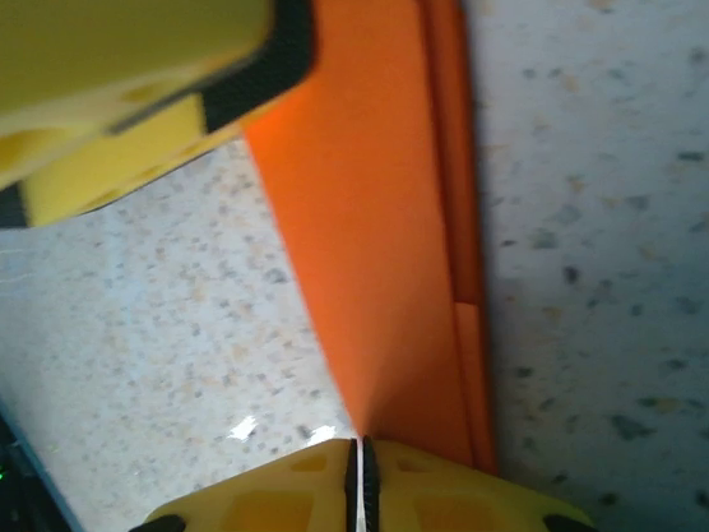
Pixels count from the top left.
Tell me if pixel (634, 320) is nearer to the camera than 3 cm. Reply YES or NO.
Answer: NO
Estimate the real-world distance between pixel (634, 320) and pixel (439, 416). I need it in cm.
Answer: 3.4 cm
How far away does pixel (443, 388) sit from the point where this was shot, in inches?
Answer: 3.1 in
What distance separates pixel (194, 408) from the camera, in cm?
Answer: 15.2 cm
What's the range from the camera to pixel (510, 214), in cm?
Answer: 6.9 cm
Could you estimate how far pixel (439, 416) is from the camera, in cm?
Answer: 8.2 cm
